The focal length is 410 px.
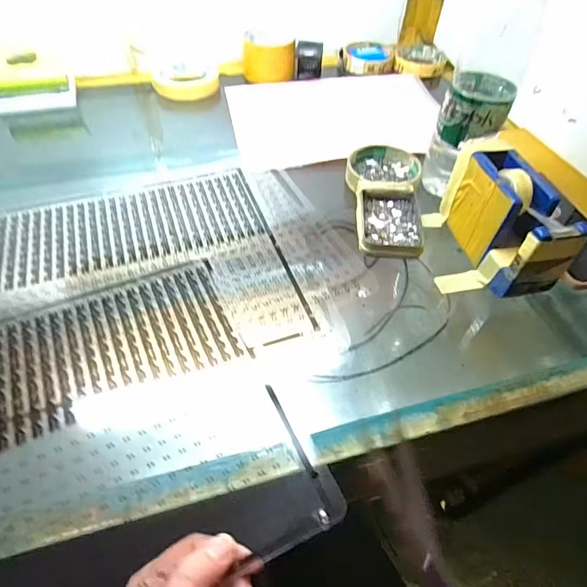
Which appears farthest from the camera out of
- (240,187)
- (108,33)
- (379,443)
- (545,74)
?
(108,33)

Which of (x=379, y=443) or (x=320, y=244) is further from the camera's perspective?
(x=320, y=244)

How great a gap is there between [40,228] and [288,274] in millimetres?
243

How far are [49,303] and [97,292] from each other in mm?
37

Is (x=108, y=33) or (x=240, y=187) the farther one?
(x=108, y=33)

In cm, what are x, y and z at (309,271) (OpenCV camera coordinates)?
(1.5, -2.0, 37.4)

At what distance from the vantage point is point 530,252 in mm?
313

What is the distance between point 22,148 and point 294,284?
56.7 centimetres

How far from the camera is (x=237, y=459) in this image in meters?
0.266

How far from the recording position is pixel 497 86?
1.315ft

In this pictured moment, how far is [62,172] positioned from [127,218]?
0.397m

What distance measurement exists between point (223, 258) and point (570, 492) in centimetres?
89.1

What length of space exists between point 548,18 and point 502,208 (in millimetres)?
307

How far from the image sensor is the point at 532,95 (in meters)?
0.520

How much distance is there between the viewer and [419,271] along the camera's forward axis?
0.577 meters

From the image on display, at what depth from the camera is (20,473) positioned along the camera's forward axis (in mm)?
251

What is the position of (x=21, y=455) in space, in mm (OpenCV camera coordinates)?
(-172, 103, 258)

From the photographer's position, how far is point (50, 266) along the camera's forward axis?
359mm

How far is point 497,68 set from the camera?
1.833 ft

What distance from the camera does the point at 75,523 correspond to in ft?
0.787

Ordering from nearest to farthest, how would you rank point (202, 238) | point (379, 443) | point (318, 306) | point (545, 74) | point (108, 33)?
point (379, 443), point (318, 306), point (202, 238), point (545, 74), point (108, 33)

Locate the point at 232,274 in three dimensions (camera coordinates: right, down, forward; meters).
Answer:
(-0.055, -0.017, 0.366)

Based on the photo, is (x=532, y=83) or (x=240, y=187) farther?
(x=532, y=83)
